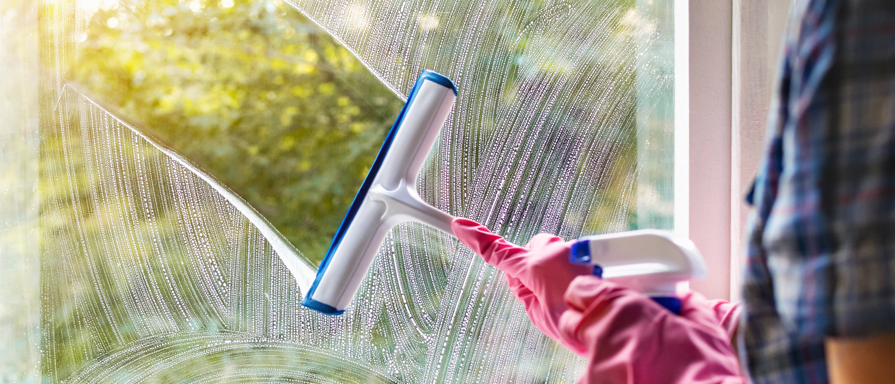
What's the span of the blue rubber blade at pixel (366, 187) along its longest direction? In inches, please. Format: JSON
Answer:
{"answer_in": 9.4}
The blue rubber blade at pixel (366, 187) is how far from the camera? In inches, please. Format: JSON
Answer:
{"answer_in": 20.4}
